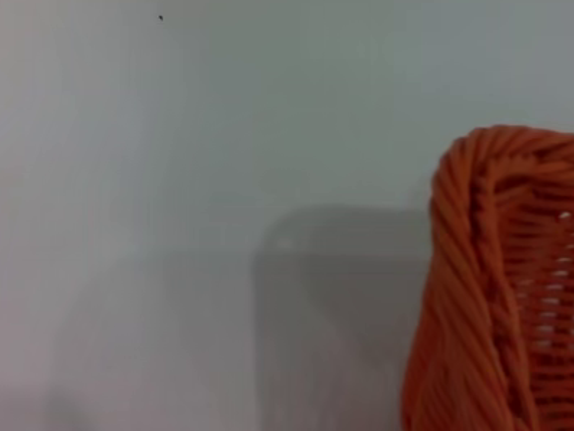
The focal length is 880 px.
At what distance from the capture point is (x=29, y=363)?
0.275 m

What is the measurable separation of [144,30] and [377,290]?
14.3cm

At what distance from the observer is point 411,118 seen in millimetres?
345

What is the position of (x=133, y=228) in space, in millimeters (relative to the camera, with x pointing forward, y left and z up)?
(299, 52, -4)

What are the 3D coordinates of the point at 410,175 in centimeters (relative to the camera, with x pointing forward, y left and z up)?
(32.9, -4.6, 1.5)

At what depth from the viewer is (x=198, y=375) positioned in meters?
0.273

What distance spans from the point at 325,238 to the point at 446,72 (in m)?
0.103

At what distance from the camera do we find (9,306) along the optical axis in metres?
0.285

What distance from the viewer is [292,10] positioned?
36.9cm

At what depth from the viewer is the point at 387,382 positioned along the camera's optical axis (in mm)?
285

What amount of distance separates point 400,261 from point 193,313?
0.075 meters

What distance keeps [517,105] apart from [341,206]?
0.097 meters

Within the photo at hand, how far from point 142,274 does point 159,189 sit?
0.035m

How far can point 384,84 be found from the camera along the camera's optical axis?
1.157ft

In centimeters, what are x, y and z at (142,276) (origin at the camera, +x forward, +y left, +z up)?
(29.0, 4.7, -2.0)

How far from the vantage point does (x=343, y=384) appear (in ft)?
0.926

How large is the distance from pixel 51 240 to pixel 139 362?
0.181ft

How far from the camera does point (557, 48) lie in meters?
0.386
